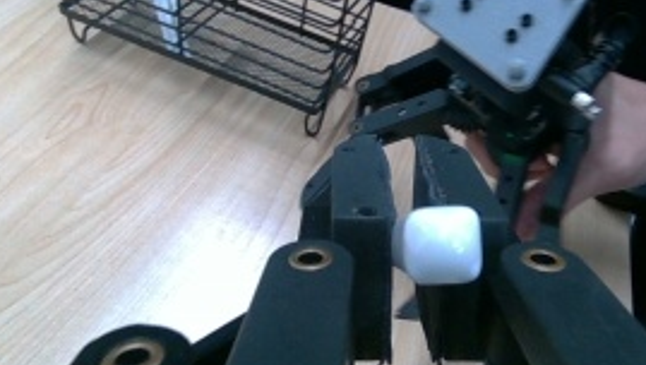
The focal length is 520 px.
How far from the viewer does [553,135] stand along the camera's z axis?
22.5 cm

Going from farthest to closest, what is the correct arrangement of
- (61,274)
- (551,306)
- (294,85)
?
(294,85)
(61,274)
(551,306)

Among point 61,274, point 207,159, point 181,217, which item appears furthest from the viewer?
point 207,159

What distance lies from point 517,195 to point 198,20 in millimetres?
313

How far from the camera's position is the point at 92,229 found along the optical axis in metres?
0.302

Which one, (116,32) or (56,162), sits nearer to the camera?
(56,162)

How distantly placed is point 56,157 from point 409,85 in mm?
222

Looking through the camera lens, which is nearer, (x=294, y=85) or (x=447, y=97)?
(x=447, y=97)

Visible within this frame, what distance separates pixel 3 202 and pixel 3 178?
1.9 cm

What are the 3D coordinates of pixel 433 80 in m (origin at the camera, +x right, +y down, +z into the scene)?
(0.055, -0.050, 0.253)

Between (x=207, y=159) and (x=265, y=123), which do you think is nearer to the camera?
(x=207, y=159)

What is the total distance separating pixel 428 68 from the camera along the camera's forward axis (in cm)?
24.8

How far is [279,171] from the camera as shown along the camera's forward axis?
0.347 metres

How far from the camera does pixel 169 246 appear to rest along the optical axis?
11.84 inches

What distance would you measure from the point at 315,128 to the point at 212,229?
0.112 m

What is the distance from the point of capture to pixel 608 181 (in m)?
0.249

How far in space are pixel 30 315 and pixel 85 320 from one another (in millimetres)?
26

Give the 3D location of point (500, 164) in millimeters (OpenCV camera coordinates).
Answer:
(80, -8, 229)

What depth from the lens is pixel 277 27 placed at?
445 millimetres

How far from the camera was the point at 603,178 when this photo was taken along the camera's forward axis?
0.247 meters

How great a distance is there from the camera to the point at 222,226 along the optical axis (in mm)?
313

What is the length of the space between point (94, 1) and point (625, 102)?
1.290 ft

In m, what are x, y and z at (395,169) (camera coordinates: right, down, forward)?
(0.051, -0.009, 0.364)
